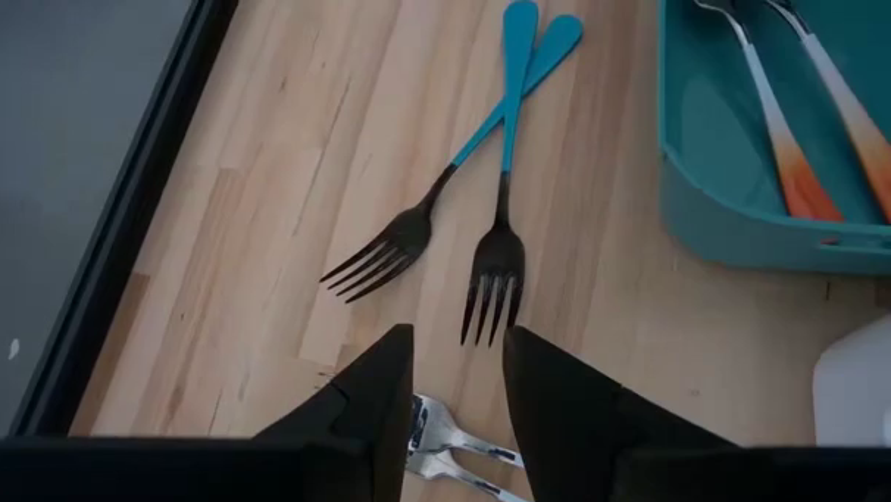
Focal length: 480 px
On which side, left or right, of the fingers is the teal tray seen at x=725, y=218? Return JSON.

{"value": "right"}

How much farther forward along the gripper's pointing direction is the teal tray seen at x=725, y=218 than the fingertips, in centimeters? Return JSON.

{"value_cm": 6.1}

